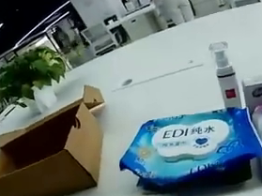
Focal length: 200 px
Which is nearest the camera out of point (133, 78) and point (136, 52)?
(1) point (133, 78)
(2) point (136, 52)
(1)
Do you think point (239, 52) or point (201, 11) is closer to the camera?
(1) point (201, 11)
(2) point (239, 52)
(2)
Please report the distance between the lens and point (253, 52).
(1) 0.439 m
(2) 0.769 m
(1)
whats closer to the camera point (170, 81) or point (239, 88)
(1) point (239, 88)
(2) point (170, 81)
(1)
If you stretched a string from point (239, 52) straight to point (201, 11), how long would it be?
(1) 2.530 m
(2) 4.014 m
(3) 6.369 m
(1)
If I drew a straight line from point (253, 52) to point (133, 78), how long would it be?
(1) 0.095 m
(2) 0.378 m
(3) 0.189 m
(2)
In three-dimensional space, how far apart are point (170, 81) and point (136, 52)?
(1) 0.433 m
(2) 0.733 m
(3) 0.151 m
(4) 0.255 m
(1)
